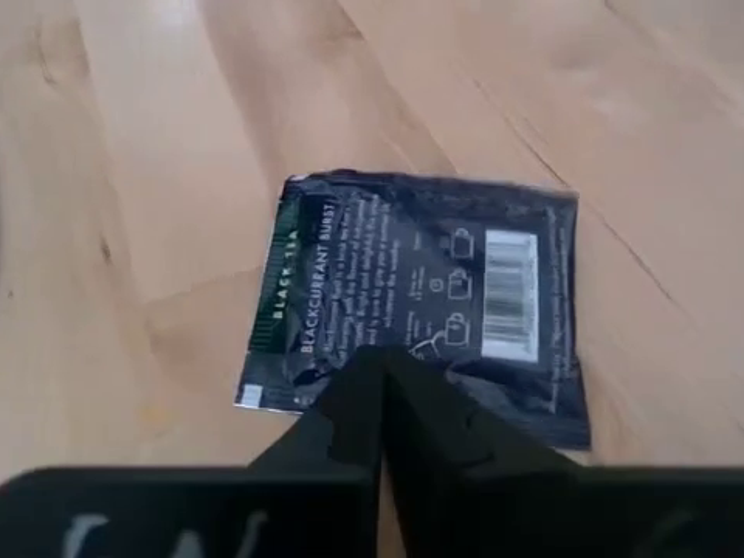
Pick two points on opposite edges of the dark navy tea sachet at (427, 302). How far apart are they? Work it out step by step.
True span ≈ 7.4 cm
Opposite edges: (262, 281), (574, 321)
Apparent span = √((574 - 262)² + (321 - 281)²) = 315 px
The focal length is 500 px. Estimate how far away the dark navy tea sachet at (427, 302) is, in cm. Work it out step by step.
Depth = focal length × true span / apparent span = 500 × 7.4 / 315 = 11.7 cm
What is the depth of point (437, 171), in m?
0.14
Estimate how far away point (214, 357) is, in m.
0.12
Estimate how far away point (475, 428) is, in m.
0.07
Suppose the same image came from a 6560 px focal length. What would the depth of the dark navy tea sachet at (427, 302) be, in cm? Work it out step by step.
Depth = focal length × true span / apparent span = 6560 × 7.4 / 315 = 154.1 cm
